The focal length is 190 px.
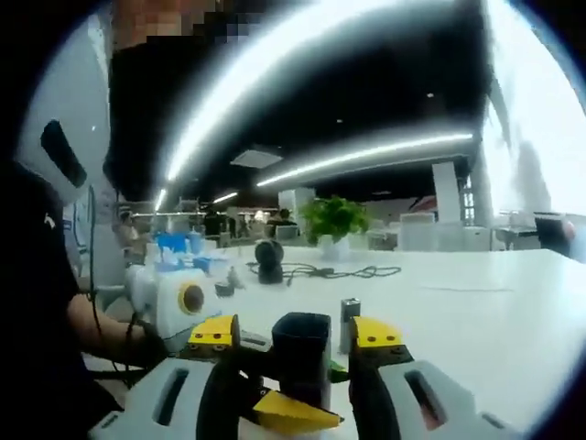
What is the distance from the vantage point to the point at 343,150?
149.47 inches

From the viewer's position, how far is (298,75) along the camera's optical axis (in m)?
1.78

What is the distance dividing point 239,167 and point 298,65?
10.235 feet

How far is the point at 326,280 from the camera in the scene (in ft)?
1.95

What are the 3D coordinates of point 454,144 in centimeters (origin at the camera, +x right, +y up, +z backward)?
(337.3, 180.4, -299.0)

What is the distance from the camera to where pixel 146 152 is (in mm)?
2767

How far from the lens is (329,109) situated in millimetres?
2489

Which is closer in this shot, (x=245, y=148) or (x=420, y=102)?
(x=420, y=102)

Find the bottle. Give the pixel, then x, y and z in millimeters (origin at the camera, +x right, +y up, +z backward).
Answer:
(302,353), at (1, -66, -85)

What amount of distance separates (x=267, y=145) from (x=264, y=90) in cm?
151.9

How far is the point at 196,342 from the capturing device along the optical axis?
0.08 metres

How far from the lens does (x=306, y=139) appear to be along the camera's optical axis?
11.062ft

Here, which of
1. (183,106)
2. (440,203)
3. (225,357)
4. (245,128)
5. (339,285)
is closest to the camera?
(225,357)

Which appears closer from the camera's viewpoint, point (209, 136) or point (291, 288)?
point (291, 288)

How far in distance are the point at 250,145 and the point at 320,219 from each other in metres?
3.12

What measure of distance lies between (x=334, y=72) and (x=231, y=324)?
2.52m

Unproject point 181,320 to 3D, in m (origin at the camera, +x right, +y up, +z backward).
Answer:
(-0.098, -0.077, -0.123)

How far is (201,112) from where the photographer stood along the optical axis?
219.1 centimetres
